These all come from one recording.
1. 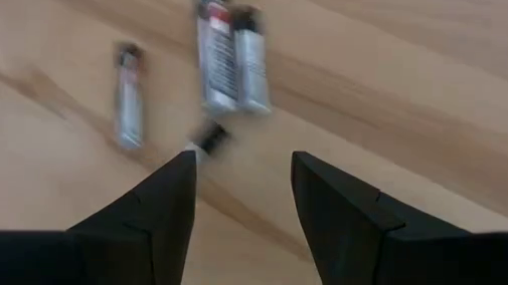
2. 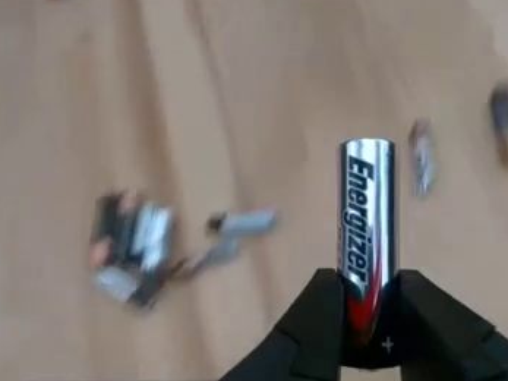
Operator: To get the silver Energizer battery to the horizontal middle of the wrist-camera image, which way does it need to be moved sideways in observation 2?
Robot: Left
